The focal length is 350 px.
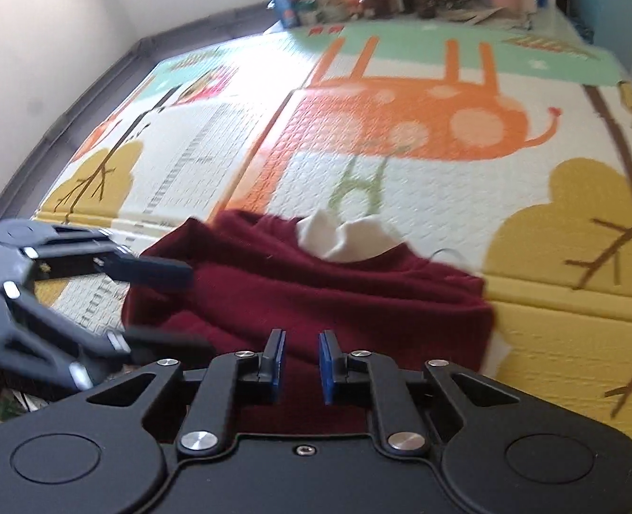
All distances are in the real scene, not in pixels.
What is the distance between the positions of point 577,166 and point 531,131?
75 millimetres

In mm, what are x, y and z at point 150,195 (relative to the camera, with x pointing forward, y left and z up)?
(482, 246, 91)

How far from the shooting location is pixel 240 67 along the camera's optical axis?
66.5 cm

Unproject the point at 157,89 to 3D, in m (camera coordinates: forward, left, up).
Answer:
(0.762, 0.398, 0.426)

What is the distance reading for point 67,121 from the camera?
4.543 ft

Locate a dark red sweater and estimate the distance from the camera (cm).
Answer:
(331, 296), 26.8 cm

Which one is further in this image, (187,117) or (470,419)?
(187,117)

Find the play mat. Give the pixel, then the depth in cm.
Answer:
(567, 314), 24.8 cm

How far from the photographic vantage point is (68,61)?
131.6 centimetres

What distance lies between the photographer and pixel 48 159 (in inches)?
51.89

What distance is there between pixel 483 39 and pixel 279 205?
1.704 ft

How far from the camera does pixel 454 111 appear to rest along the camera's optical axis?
41.2 centimetres

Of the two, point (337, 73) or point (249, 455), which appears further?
point (337, 73)

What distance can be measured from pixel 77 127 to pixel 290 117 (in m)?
1.604

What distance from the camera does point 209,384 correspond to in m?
0.074

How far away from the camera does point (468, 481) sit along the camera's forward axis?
0.044 metres

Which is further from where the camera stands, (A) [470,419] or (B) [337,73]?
(B) [337,73]

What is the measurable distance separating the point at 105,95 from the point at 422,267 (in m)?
2.009

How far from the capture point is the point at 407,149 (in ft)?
1.289
